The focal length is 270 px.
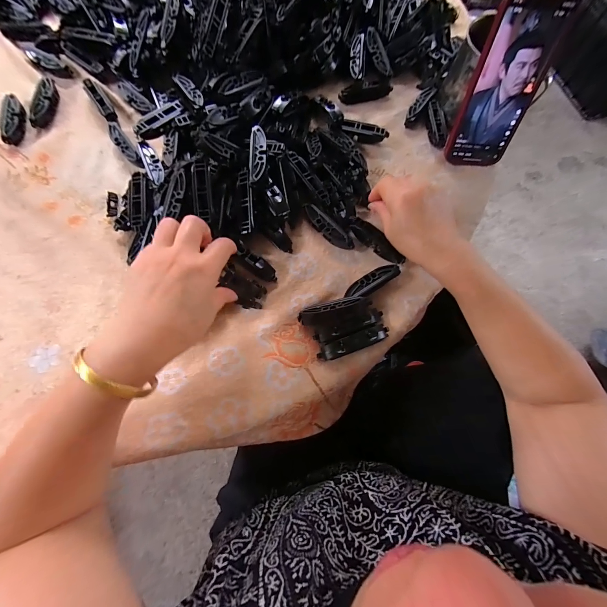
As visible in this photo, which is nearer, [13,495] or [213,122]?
[13,495]

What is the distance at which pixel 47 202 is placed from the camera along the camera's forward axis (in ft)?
1.114

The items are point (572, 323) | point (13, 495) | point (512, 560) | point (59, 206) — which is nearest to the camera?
point (13, 495)

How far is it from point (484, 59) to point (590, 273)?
1185mm

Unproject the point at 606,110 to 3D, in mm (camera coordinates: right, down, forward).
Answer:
(1118, -711, 1009)

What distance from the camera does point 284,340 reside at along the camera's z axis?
310 millimetres

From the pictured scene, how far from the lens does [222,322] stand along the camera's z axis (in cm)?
31.0

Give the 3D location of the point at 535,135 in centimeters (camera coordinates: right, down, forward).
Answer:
(102.8, -74.4, 121.4)

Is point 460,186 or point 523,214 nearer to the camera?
point 460,186

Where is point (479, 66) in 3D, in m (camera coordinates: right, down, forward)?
(0.195, -0.263, 0.304)

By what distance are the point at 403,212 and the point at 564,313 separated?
118.5cm

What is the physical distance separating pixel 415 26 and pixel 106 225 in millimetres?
506

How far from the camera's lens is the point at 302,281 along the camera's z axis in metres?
0.329

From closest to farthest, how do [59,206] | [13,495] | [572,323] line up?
[13,495]
[59,206]
[572,323]

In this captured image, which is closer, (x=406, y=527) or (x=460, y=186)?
(x=406, y=527)

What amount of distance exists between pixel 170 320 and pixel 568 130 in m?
1.642

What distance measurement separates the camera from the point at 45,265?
32.1 centimetres

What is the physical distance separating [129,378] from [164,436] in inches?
4.63

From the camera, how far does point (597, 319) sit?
3.338 ft

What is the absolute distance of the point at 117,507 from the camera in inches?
33.77

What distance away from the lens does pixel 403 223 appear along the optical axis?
0.938ft

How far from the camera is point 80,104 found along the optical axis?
0.393 m

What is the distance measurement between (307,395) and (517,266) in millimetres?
1193
